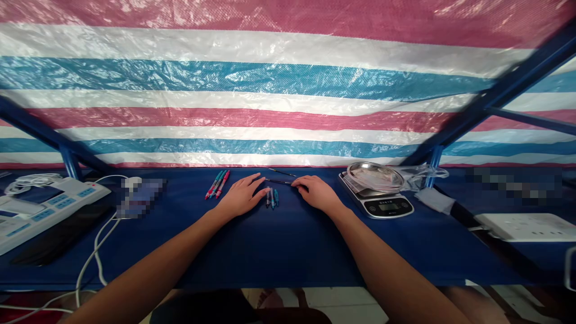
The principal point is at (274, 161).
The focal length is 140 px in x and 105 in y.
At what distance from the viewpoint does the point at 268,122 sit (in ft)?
1.441

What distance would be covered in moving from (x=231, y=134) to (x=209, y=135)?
7.3 centimetres

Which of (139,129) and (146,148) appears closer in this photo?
(139,129)

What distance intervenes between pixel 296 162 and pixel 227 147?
0.267 m

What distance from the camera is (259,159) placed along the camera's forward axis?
0.536 meters

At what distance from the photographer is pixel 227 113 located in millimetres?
423

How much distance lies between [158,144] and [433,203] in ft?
2.996

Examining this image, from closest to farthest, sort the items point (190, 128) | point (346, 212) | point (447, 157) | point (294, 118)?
point (346, 212)
point (294, 118)
point (190, 128)
point (447, 157)

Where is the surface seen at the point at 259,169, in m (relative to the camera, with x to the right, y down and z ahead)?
(-0.057, 0.039, 0.535)

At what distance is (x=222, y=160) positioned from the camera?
0.542 meters

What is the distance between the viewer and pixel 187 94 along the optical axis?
372 millimetres

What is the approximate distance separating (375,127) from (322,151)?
18.0cm

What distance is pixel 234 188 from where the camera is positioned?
0.403 m

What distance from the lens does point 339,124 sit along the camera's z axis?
42.0 cm

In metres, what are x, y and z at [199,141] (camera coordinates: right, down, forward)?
(-0.262, -0.095, 0.493)

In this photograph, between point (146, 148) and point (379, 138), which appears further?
point (146, 148)

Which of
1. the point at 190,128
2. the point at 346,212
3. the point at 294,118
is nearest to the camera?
the point at 346,212

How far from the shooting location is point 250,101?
38.7 cm

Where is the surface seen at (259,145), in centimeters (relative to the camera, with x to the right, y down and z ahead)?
(-5.2, -7.7, 50.1)

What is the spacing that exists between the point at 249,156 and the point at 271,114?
218 millimetres

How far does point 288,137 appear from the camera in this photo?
47.9 centimetres

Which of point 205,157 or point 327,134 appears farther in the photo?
point 205,157

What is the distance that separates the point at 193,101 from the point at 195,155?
248 mm
